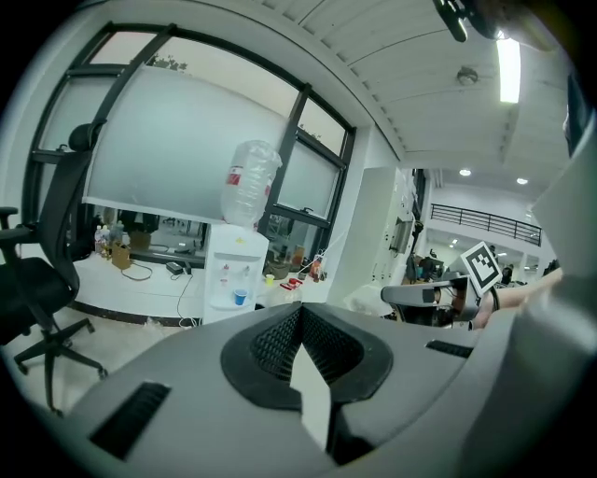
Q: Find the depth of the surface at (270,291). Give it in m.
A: About 1.17 m.
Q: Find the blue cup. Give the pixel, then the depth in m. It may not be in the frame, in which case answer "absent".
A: (241,298), 0.71 m
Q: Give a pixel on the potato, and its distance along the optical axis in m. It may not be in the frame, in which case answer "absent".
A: absent
